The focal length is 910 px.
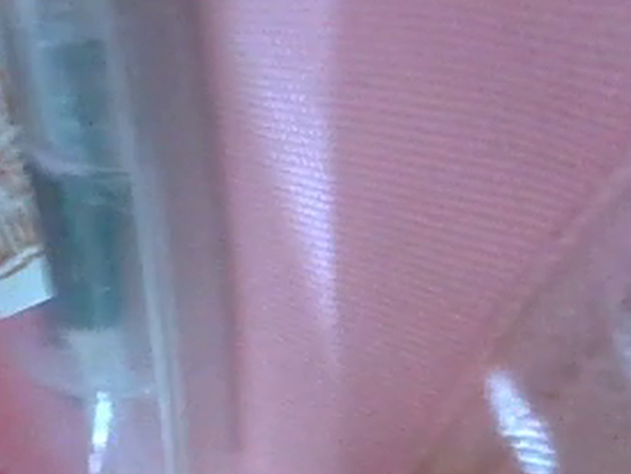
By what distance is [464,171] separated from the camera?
74 mm

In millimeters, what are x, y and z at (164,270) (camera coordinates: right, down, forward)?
(-17, 4, 100)

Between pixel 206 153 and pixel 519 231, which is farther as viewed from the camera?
pixel 206 153

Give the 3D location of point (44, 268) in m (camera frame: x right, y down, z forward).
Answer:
(-0.031, 0.004, 0.104)

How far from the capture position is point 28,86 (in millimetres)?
93

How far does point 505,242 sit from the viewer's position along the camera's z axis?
0.07 meters

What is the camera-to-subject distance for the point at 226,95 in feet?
0.30

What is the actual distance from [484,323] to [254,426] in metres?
0.04

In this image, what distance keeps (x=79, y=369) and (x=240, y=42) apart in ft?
0.15

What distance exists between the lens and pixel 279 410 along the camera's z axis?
10.3 cm

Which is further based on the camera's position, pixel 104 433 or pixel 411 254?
pixel 104 433

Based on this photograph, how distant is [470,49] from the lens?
0.07m

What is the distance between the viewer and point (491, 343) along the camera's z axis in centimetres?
7.5

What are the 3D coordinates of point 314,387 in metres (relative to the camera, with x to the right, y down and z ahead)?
(0.000, 0.016, 0.096)

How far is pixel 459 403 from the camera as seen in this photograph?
7.9 cm

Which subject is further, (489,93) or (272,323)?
(272,323)

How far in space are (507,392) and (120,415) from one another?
53 millimetres

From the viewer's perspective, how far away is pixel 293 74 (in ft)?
0.28

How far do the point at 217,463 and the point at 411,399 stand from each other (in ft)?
0.12

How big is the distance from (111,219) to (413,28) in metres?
0.04
